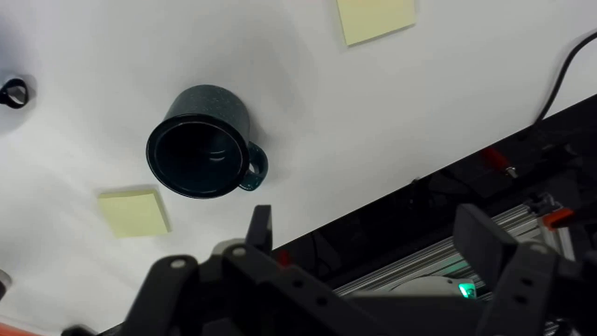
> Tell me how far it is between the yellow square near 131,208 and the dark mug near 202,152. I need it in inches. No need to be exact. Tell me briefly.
Approximately 6 in.
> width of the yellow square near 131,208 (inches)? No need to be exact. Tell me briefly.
Looks like 3 in.
